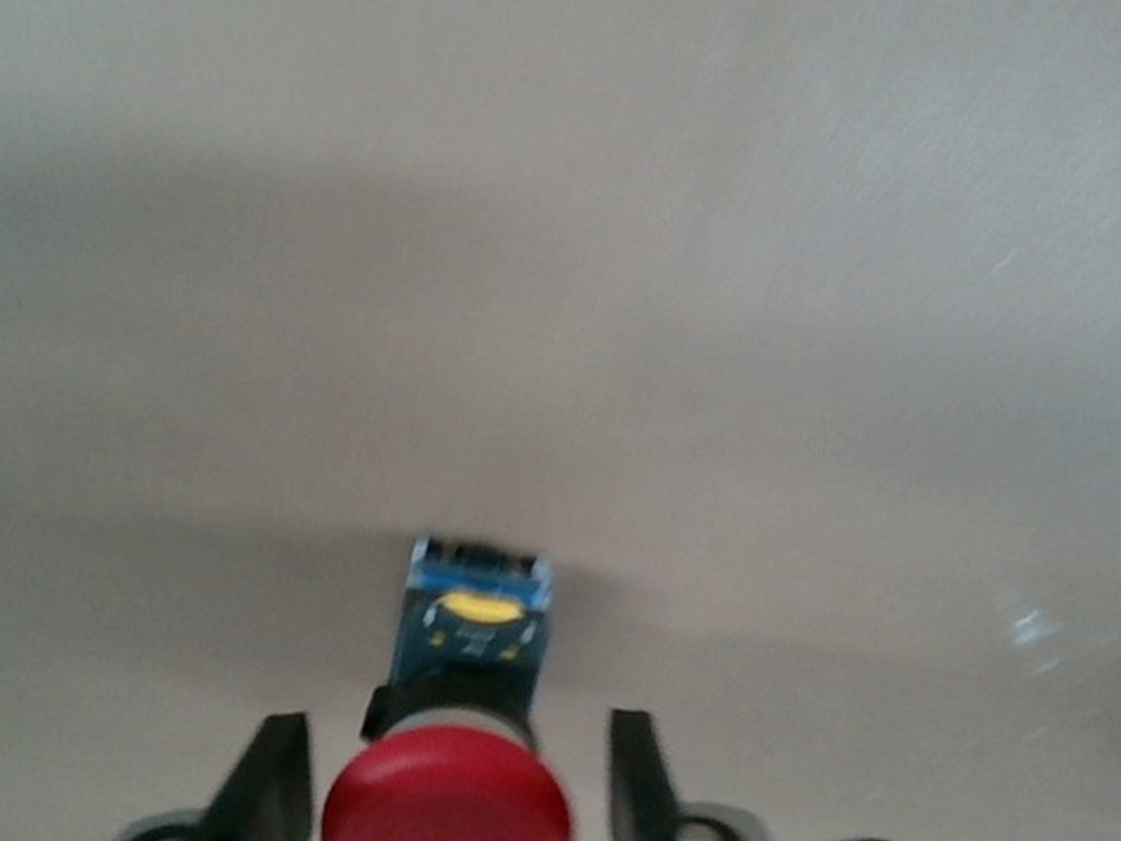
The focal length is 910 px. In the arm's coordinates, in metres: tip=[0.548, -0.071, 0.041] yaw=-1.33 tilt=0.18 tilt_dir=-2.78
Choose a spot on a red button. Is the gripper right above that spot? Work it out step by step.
Red button: pixel (445, 835)
Where the gripper would land: (460, 760)
Gap right in the image ≈ -0.001 m
Gap up in the image ≈ 0.004 m
Image right, in the arm's axes = (cos(yaw), sin(yaw)) = (cos(-1.33), sin(-1.33)) = (0.238, -0.971)
Image up, in the arm's axes = (-sin(yaw), cos(yaw)) = (0.971, 0.238)
Move = gap right × image right + gap up × image up = -0.001 × (0.238, -0.971) + 0.004 × (0.971, 0.238) = (0.004, 0.002) m
Goal = tip + move = (0.548, -0.071) + (0.004, 0.002) = (0.552, -0.069) m
Length of the move = √(0.004² + 0.002²) = 0.004 m
Lined up (within 0.02 m)? 0.004 < 0.02, so yes
